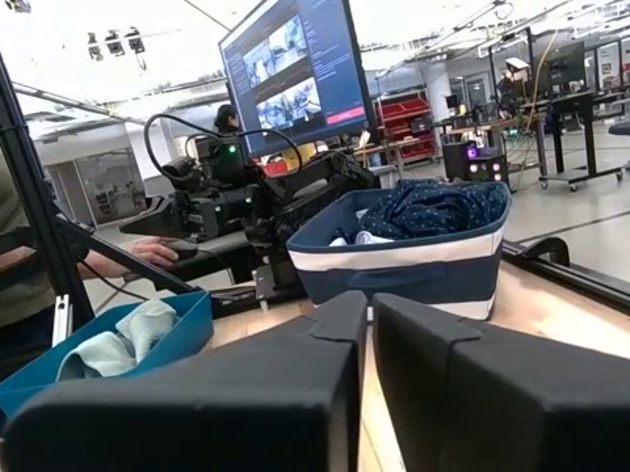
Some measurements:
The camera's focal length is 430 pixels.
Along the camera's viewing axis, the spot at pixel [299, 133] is 1.28 metres out.
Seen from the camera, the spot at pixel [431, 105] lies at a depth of 5.27 metres.
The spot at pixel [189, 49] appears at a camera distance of 4.69 metres.
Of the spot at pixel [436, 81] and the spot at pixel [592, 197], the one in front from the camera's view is the spot at pixel [592, 197].
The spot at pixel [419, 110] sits 5.29 metres from the camera.
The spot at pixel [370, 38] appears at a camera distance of 4.95 metres.
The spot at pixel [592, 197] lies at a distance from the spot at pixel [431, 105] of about 2.15 metres.
